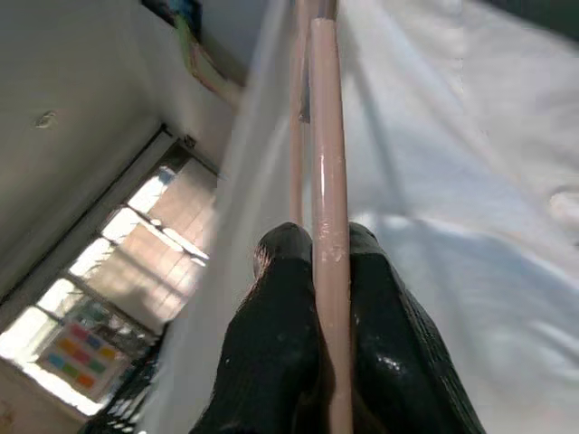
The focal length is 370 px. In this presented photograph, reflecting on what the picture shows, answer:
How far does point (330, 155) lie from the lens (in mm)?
75

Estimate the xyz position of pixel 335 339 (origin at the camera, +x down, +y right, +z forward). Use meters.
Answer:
(0.021, 0.008, 0.061)

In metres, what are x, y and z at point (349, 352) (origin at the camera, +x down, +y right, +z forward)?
(0.023, 0.010, 0.060)

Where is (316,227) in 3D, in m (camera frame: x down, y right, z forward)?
(0.003, 0.005, 0.070)

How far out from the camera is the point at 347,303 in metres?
0.063

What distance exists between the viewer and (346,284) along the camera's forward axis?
0.064 m

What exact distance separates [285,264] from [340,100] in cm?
3.9

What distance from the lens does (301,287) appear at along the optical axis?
64mm

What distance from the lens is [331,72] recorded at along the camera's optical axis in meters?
0.082

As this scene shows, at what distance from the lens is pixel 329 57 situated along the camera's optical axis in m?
0.084

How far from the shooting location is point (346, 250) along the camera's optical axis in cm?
6.6

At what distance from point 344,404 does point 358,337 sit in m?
0.012

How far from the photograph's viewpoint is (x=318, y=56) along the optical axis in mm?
84

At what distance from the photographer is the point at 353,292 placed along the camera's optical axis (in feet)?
0.212
